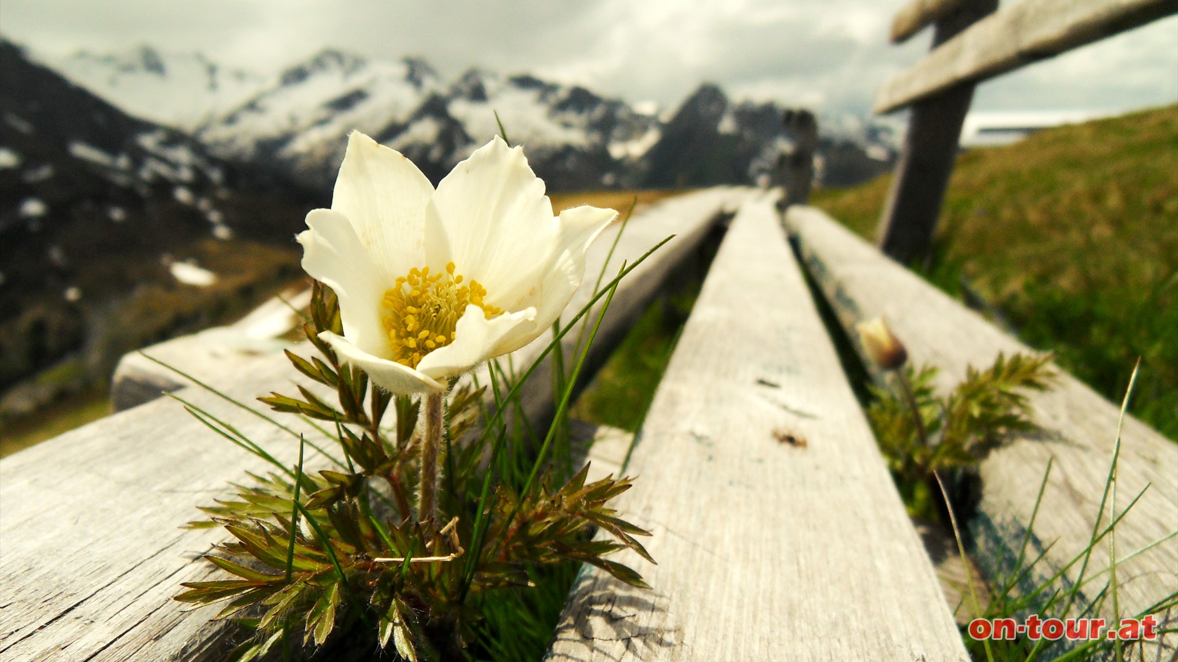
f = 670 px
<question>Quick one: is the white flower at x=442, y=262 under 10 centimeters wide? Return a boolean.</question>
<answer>true</answer>
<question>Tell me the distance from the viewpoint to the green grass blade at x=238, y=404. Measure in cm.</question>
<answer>Estimated at 10.8 centimeters.</answer>
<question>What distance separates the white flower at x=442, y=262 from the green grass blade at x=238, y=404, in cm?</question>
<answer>Estimated: 4.0 centimeters.</answer>
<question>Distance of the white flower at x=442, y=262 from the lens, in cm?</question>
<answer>Somewhere near 11.9 centimeters.</answer>
